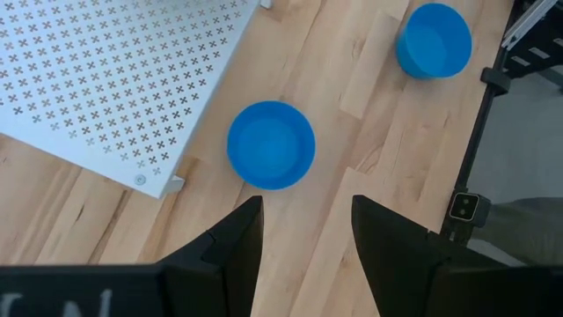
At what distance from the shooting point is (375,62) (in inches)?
18.62

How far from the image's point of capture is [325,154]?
446 millimetres

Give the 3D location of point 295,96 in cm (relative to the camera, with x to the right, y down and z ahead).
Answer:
(1.8, -10.1, 44.2)

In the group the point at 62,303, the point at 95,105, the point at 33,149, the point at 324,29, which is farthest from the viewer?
the point at 324,29

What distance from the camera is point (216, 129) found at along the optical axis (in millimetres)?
415

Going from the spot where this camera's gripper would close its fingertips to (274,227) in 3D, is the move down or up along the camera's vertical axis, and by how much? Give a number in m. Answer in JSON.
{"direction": "down", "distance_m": 0.080}

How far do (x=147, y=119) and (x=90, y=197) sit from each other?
0.190m

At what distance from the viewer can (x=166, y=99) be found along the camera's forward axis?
27.4 cm

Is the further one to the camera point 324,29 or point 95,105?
point 324,29

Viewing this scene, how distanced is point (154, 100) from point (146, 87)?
1.5 cm

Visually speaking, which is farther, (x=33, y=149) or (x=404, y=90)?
(x=404, y=90)

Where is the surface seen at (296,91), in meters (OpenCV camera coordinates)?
(0.019, -0.109, 0.443)

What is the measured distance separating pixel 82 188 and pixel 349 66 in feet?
1.414

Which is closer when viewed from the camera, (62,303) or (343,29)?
(62,303)

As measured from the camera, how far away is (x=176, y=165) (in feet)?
0.904

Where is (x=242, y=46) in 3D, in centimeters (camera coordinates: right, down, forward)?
(-6.3, -17.4, 42.9)

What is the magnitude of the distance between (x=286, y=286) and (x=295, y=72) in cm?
32.6

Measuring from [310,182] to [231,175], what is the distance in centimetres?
11.9

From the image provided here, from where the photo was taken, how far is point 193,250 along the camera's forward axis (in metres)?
0.065

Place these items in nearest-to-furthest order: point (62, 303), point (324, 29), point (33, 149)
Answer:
point (62, 303)
point (33, 149)
point (324, 29)

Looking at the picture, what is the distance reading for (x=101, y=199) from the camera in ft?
1.245

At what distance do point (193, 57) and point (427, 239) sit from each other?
27.4cm

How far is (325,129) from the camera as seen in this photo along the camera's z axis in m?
0.449

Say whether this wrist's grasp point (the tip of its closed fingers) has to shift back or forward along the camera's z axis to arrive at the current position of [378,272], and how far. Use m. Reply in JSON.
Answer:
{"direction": "back", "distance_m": 0.026}

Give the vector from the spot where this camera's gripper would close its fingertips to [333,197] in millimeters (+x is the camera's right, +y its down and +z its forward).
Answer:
(68, 38, 335)

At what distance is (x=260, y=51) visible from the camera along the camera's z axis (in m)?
0.435

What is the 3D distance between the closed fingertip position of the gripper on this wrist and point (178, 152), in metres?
0.199
